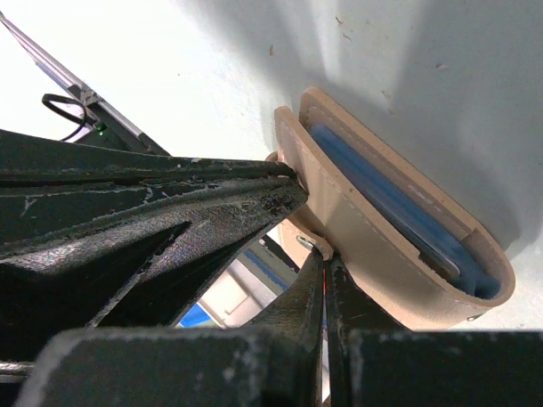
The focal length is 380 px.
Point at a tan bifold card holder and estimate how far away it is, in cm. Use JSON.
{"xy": [338, 217], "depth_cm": 11.1}
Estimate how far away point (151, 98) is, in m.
0.234
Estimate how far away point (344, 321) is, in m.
0.082
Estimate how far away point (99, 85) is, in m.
0.328
